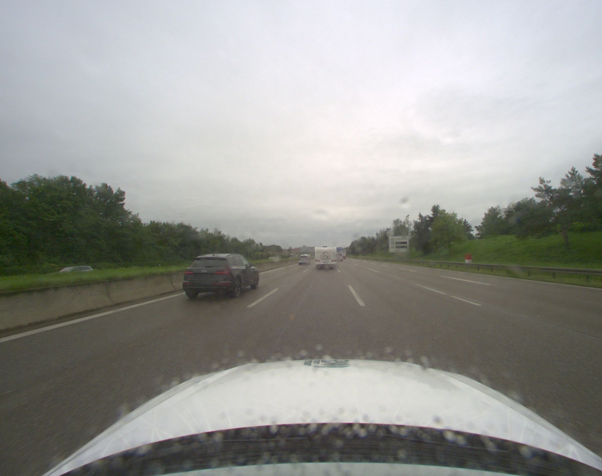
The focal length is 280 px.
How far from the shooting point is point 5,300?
6.48m

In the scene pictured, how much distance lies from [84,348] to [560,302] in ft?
39.5

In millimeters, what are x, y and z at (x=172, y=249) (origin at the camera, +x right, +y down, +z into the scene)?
(-31738, 3118, 72084)

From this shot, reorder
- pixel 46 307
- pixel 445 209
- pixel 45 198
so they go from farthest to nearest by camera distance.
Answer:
pixel 445 209
pixel 45 198
pixel 46 307

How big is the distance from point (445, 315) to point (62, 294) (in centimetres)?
986

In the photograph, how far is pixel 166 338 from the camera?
5365 millimetres

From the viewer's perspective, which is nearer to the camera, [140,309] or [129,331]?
[129,331]

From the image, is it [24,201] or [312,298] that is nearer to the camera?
[312,298]

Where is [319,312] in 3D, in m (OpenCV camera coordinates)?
(0.54, 2.00, 7.38)

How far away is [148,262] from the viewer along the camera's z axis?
193 ft

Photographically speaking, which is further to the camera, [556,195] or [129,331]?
[556,195]

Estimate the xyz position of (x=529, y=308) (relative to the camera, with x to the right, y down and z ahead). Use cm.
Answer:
(632, 193, 707)

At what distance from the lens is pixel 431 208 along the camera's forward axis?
64.2m

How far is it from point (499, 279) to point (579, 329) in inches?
482

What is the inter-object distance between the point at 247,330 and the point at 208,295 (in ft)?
9.52

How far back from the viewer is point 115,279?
983 cm

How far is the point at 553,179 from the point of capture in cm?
2765

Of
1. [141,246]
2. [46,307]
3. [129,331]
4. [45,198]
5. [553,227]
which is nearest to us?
[129,331]

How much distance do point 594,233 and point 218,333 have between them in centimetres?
4017

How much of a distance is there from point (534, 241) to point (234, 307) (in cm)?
4243

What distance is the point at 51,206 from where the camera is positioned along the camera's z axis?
43.2 meters

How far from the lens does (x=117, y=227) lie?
54.3m

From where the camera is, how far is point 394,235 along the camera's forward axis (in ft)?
196
